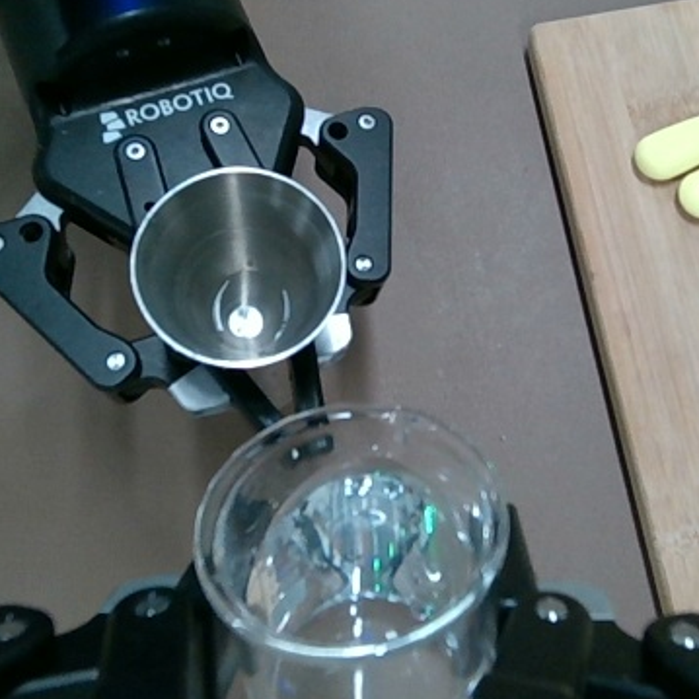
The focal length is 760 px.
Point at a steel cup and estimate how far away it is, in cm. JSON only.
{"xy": [238, 273], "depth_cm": 19.1}
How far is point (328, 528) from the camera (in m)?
0.13
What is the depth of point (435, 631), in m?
0.11
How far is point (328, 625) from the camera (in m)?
0.12
